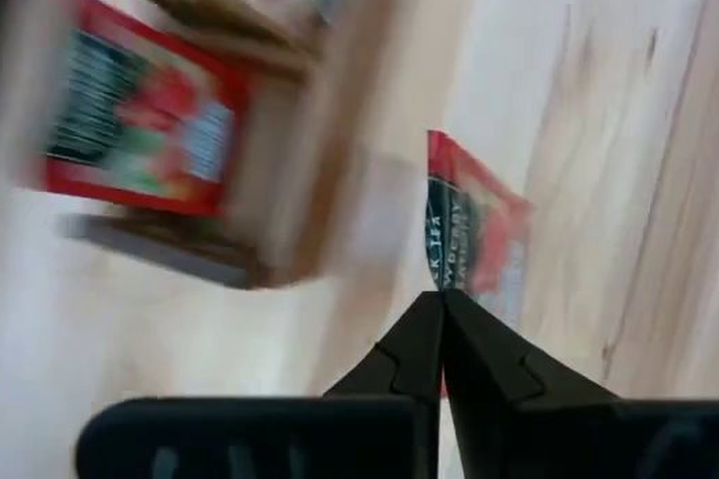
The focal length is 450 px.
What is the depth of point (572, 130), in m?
0.197
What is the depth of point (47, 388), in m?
0.226
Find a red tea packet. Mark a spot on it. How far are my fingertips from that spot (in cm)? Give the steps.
Where the fingertips would meet: pixel (444, 313), depth ≈ 11.0 cm
Red tea packet: pixel (149, 120), depth ≈ 16.4 cm
Forward = object depth − fingertip depth = 16.4 − 11.0 = 5.4 cm
Right of the fingertips ≈ -10.4 cm
Down from the fingertips ≈ -6.1 cm
Straight-line distance = √(forward² + right² + down²) = √(5.4² + (-10.4)² + (-6.1)²) = 13.2 cm
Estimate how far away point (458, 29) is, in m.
0.204
